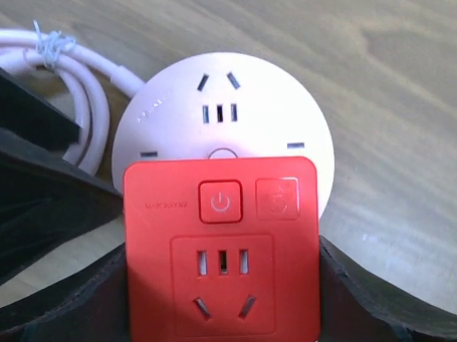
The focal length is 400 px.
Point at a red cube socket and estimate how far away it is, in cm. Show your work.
Position in the image: (222, 232)
Edges: (126, 257), (318, 250)
Apparent size = √((318 - 126)² + (257 - 250)²) = 192 px
Real size ≈ 5.8 cm
Distance = focal length × real size / apparent size = 400 × 5.8 / 192 = 12.1 cm
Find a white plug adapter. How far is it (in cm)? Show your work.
Position in the image: (217, 104)
Edges: (123, 115), (331, 140)
Apparent size = √((331 - 123)² + (140 - 115)²) = 209 px
Real size ≈ 9.4 cm
Distance = focal length × real size / apparent size = 400 × 9.4 / 209 = 18.0 cm
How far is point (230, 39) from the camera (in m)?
0.206
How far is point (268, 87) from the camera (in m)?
0.174
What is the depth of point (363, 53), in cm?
20.1
